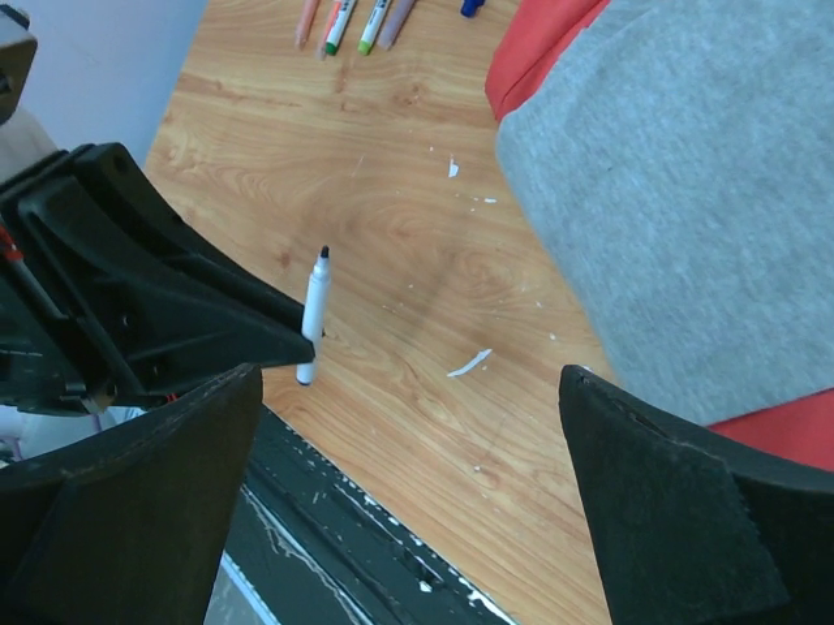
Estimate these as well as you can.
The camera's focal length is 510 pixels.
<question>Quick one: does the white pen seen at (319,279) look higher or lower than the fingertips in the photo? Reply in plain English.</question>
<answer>In the photo, the white pen seen at (319,279) appears higher than the fingertips.</answer>
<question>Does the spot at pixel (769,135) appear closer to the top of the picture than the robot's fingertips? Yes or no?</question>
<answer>Yes.</answer>
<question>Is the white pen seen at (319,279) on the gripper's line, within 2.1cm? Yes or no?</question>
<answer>No</answer>
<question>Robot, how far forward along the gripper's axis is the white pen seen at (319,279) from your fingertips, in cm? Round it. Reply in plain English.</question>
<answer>Depth-wise, along the approach, the white pen seen at (319,279) lies in front of the fingers by 6cm.</answer>
